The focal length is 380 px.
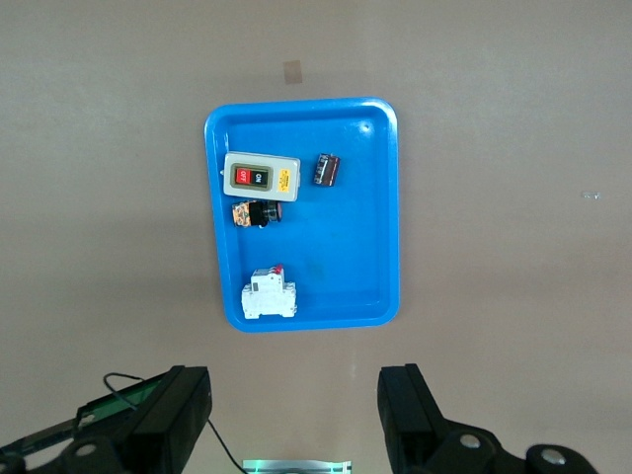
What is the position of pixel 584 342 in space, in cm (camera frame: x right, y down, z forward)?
(43.7, 16.6, 62.5)

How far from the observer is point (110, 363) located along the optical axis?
626 mm

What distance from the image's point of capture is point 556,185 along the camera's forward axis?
0.566 meters

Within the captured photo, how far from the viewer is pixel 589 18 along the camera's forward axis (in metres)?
0.515

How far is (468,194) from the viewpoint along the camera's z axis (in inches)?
22.38

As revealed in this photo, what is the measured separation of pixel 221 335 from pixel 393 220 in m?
0.327

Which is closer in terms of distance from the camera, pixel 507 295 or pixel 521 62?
pixel 521 62

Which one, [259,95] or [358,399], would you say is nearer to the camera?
[259,95]

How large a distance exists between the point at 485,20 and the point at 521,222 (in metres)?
0.291

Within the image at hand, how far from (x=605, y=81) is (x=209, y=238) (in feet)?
2.006

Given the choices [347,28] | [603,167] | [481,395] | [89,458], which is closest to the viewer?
[89,458]

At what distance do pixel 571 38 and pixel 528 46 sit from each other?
2.28 inches

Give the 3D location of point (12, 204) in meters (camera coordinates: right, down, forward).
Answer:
(-0.456, -0.054, 0.565)

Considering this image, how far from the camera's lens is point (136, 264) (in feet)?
1.928

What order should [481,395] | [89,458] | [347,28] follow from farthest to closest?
[481,395] → [347,28] → [89,458]

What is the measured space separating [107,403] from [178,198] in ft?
0.940

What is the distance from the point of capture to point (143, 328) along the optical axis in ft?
2.009

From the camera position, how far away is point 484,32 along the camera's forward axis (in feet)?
1.699

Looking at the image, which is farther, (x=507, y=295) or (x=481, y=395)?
(x=481, y=395)

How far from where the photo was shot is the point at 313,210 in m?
0.572

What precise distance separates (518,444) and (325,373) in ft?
1.220

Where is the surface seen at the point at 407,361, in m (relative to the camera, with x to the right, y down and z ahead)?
(0.146, 0.199, 0.630)

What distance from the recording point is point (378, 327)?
61.6cm
